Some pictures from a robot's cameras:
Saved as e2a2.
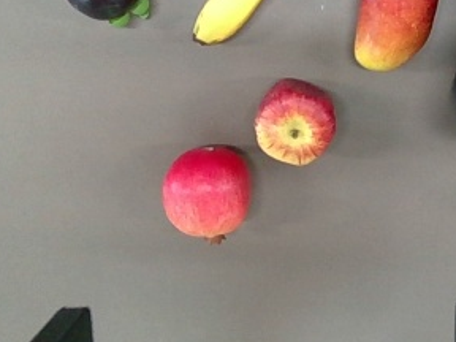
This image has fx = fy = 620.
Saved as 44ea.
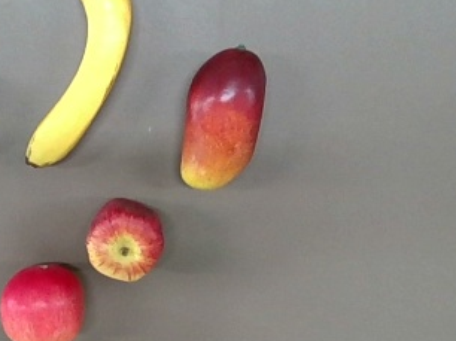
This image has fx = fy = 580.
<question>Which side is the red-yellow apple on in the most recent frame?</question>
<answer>Left.</answer>
